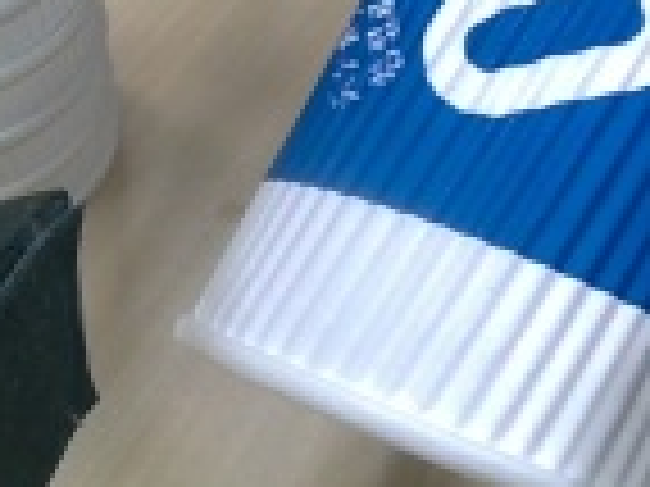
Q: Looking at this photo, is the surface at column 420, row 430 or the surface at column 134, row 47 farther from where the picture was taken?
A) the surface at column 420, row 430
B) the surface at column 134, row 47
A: B) the surface at column 134, row 47
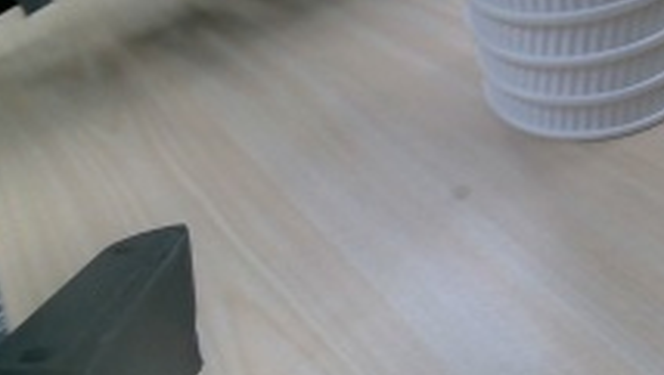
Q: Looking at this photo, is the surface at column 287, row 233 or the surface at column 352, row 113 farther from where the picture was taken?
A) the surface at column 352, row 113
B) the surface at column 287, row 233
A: A) the surface at column 352, row 113
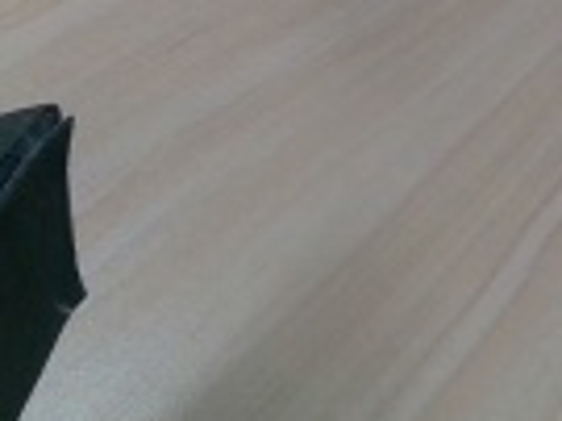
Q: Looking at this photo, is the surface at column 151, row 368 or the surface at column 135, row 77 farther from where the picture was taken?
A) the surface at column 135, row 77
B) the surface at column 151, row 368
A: A) the surface at column 135, row 77
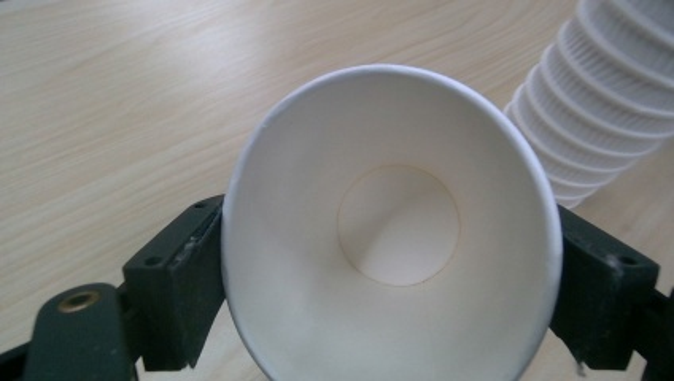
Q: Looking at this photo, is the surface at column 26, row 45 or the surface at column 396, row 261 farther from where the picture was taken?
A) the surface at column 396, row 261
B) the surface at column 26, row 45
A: B) the surface at column 26, row 45
